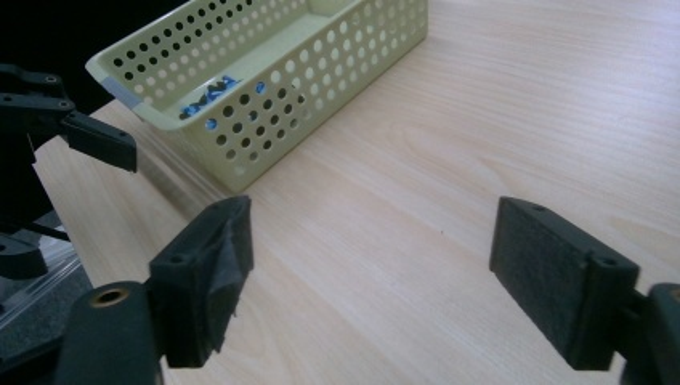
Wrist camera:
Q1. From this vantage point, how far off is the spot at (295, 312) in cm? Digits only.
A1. 21.5

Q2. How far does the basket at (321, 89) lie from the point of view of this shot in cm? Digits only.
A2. 29.7

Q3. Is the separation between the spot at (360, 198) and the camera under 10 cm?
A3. no

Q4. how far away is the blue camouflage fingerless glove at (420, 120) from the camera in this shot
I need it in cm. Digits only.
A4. not in this picture

